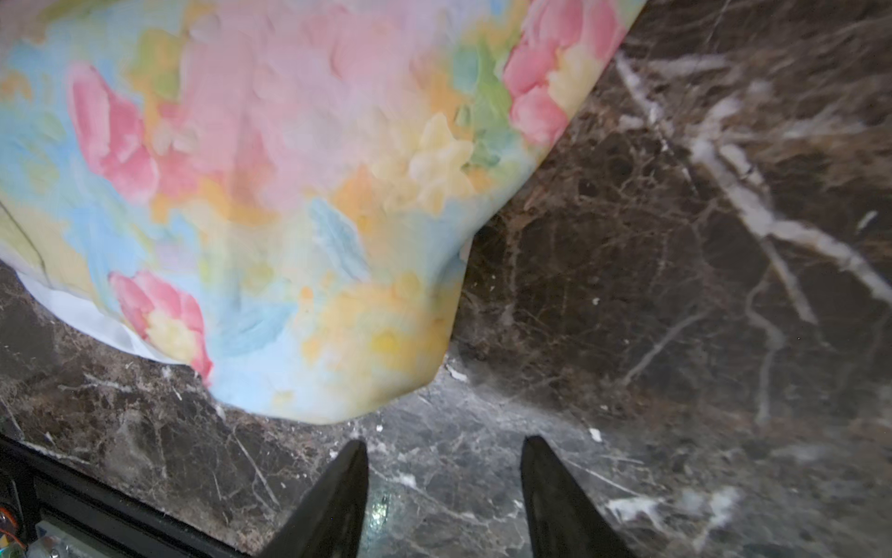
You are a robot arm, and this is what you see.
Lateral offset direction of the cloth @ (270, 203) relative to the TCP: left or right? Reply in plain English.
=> The lateral correction needed for the cloth @ (270, 203) is to the left.
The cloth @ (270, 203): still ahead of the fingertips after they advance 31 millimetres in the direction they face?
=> No
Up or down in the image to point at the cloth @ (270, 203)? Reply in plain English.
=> Seen from the hand camera, aiming at the cloth @ (270, 203) calls for a shift up.
